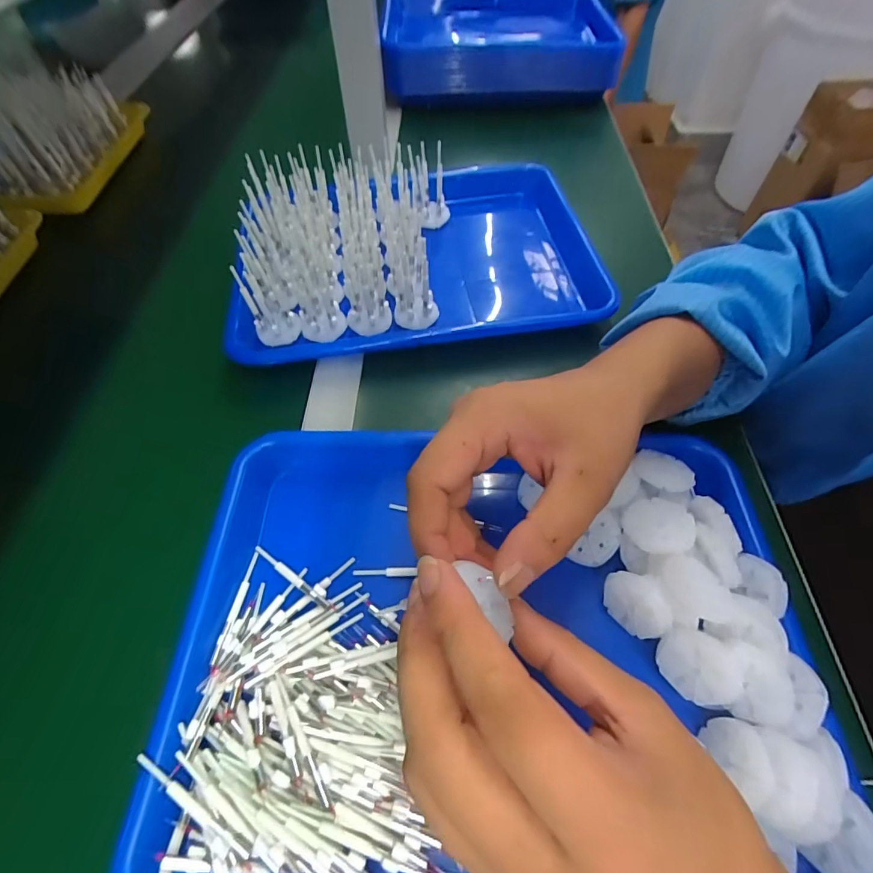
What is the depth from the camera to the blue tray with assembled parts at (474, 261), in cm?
42.6
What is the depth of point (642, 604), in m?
0.25
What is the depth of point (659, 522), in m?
0.26
